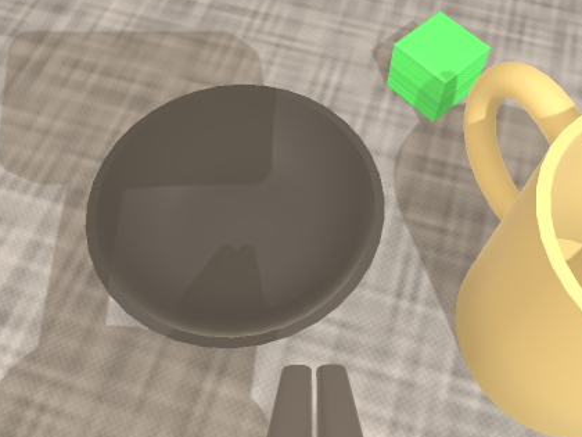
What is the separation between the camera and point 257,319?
17.6 centimetres

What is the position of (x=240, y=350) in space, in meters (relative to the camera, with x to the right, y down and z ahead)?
(-0.016, 0.041, 0.182)

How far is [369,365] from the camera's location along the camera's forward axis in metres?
0.18

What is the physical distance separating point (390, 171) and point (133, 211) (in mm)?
91

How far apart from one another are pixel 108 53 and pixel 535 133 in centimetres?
17.3

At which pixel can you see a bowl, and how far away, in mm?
(234,215), 199 mm

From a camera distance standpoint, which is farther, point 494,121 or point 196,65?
point 196,65

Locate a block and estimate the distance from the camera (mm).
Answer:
(435, 65), 200 mm

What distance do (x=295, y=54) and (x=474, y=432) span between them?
155 millimetres

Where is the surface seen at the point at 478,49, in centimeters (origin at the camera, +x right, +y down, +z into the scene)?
(6.7, -6.1, 20.3)

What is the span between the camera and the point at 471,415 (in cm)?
17.1

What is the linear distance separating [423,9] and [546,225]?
160 millimetres

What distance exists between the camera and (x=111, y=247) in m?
0.18

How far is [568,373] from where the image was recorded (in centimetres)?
12.5

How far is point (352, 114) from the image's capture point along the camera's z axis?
0.727ft

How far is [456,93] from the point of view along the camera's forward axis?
213 mm

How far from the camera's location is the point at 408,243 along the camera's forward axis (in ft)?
0.65

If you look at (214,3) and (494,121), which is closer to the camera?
(494,121)
